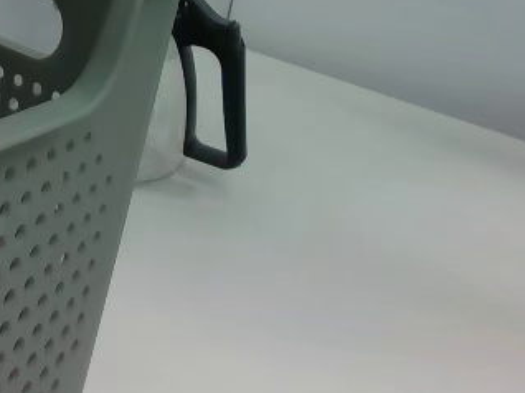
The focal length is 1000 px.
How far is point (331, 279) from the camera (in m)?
0.543
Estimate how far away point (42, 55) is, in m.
0.395
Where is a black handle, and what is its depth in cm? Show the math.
Pixel: (200, 28)
Endpoints: (206, 0), (220, 167)
Apparent size = √((220 - 206)² + (167 - 0)²) = 168 px
Real size ≈ 10.5 cm
Depth = focal length × real size / apparent size = 1000 × 10.5 / 168 = 62.5 cm
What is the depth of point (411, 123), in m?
0.843
